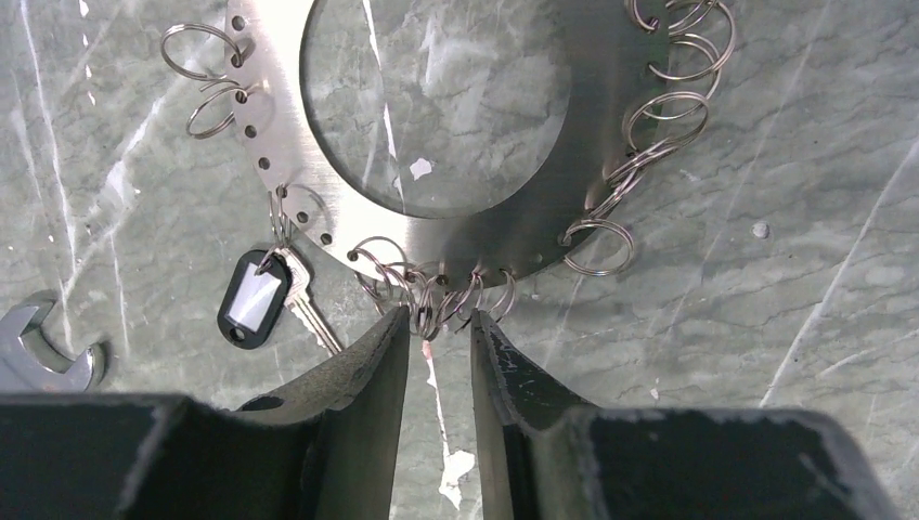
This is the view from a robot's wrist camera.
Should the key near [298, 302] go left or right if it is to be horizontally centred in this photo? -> right
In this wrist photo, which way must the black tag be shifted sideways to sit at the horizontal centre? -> right
